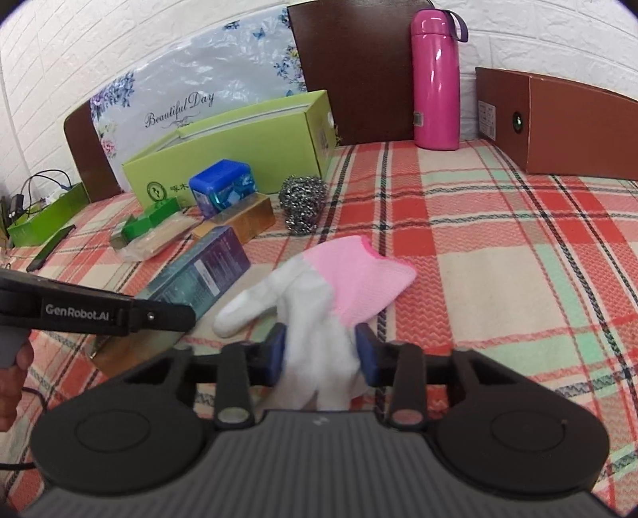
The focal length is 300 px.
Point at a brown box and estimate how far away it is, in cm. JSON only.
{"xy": [249, 216], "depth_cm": 27.0}
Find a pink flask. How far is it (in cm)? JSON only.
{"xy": [435, 47], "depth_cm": 27.8}
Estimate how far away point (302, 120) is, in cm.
27.5
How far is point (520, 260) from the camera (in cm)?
18.0
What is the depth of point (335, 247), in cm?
17.9
